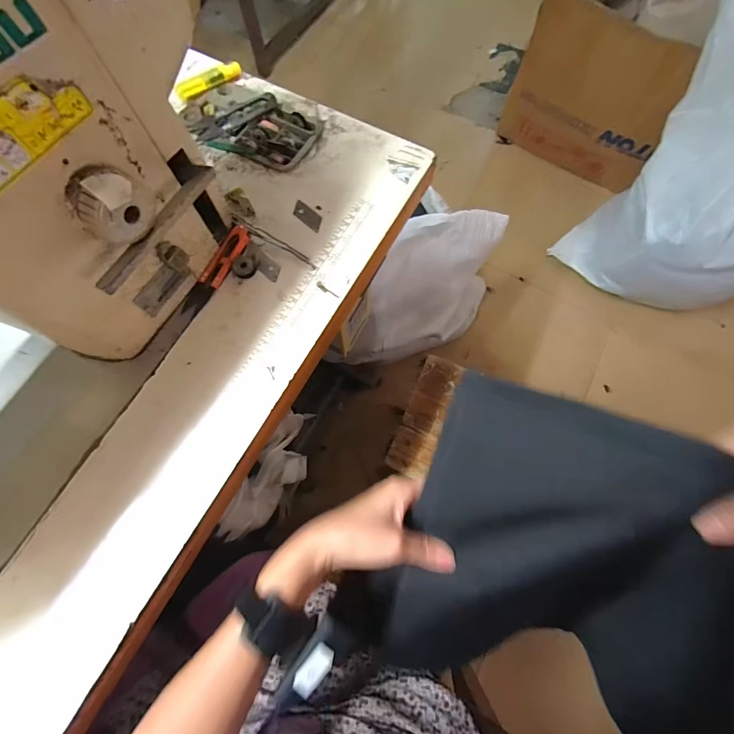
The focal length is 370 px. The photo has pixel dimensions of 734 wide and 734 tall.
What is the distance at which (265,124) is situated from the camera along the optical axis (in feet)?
1.35

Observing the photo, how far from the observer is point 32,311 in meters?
0.25

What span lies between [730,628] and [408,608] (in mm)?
258

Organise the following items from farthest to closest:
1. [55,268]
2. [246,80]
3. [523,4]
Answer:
[523,4] → [246,80] → [55,268]

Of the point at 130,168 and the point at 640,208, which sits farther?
the point at 640,208

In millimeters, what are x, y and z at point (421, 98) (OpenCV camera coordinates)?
(215, -1051, 1444)

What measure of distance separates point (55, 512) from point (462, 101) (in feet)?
5.52

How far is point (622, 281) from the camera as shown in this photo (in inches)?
41.71

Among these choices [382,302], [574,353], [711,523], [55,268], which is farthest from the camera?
[574,353]

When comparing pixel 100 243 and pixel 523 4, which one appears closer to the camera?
pixel 100 243

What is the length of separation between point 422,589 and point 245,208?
396mm

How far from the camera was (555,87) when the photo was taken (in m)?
1.14

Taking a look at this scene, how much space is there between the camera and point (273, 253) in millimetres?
363

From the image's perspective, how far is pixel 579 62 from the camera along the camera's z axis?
105.6 centimetres

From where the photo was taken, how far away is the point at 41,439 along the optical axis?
1.035ft

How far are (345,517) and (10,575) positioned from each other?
25.2cm

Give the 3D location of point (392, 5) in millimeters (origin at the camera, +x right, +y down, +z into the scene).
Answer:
(111, -1598, 1627)

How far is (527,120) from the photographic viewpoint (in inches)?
49.58

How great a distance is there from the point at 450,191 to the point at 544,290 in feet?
1.50

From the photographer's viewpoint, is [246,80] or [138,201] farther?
[246,80]

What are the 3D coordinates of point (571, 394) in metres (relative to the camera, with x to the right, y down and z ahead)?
(0.586, 0.079, 1.061)

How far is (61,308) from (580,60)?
55.92 inches

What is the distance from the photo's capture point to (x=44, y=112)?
192mm
